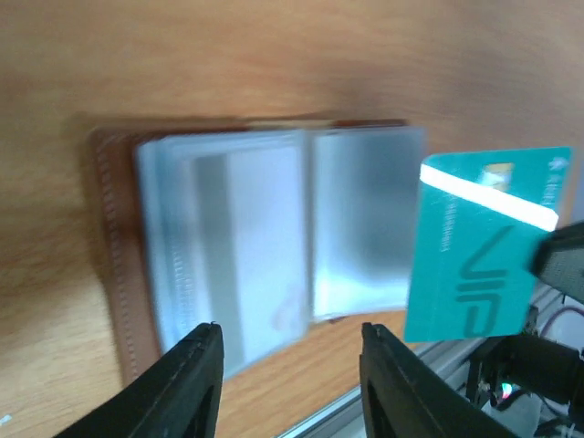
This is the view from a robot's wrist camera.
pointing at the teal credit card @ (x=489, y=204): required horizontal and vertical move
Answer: right: 2.8 in, up: 0.7 in
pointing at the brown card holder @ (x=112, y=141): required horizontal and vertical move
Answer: left: 2.2 in, up: 1.8 in
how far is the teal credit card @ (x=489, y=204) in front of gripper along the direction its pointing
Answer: around 1.9 in
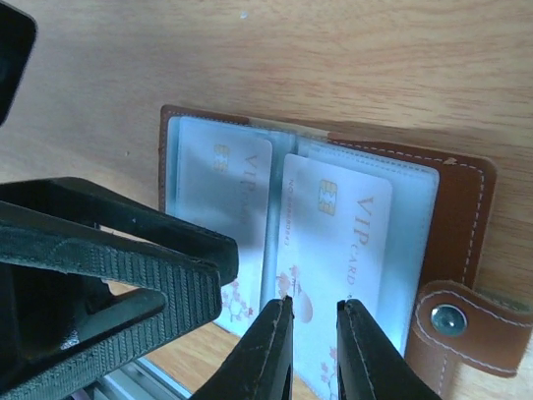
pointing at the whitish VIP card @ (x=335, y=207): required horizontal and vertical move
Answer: right: 0.3 in, up: 0.2 in
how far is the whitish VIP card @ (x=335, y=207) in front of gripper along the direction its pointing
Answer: around 1.8 in
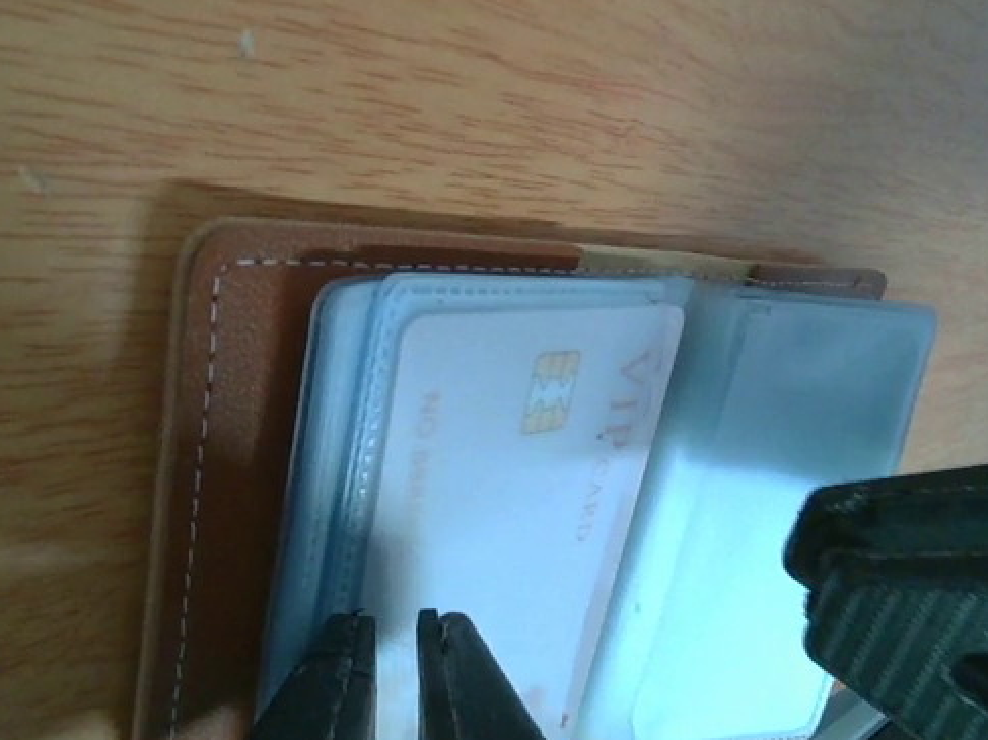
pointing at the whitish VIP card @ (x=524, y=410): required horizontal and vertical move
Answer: right: 0.6 in, up: 1.0 in
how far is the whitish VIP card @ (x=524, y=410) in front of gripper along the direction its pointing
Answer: around 0.6 in
